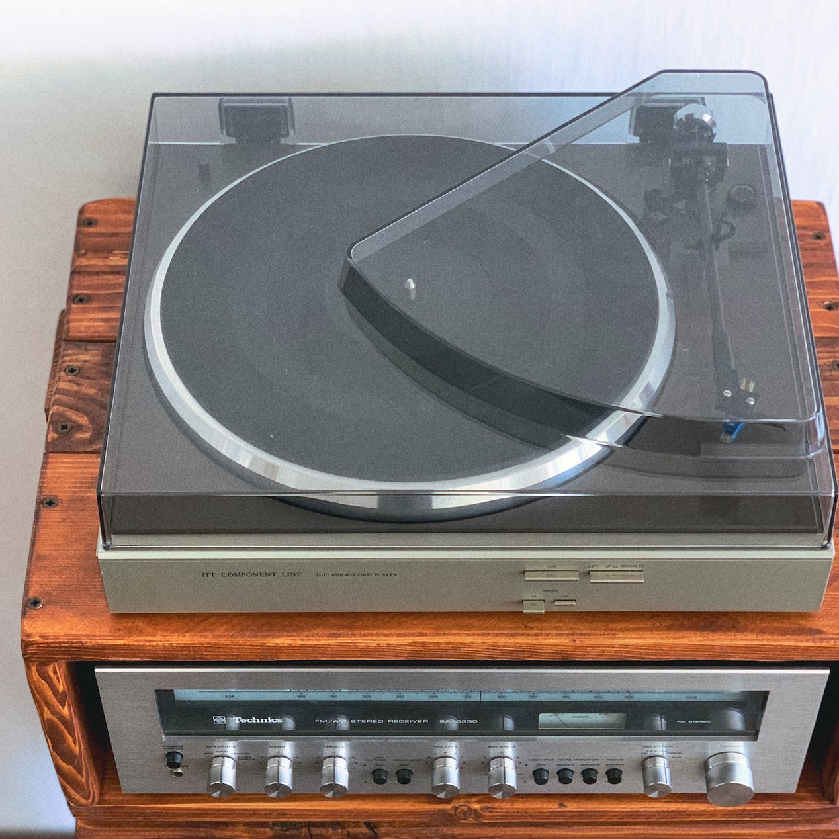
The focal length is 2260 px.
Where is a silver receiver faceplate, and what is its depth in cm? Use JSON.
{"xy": [462, 731], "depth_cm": 141.6}
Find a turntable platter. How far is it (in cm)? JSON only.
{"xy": [344, 372], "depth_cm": 134.1}
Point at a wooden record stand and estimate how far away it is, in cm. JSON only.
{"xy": [427, 819], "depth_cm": 147.3}
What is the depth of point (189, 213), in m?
1.445
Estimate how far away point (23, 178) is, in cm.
161.4
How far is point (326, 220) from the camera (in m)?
1.423
